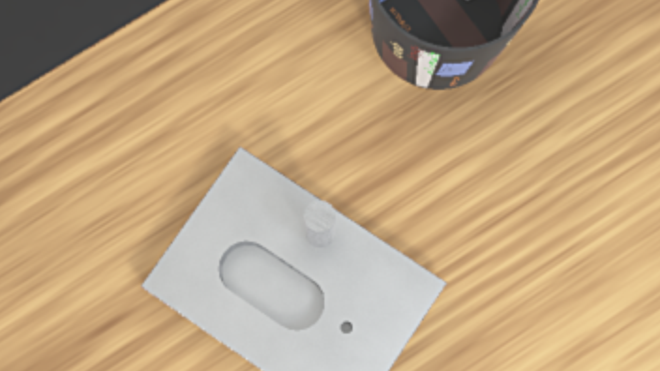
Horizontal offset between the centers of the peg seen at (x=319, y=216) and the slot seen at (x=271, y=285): 3.8 centimetres
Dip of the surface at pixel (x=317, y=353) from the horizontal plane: 0 deg
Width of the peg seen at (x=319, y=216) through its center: 1.5 centimetres
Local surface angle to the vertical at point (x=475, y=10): 90 deg
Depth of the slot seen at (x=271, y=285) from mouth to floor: 1.4 centimetres
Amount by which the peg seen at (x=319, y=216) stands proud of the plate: 5.1 centimetres
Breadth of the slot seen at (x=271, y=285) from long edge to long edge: 2.9 centimetres
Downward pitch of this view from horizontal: 77 deg
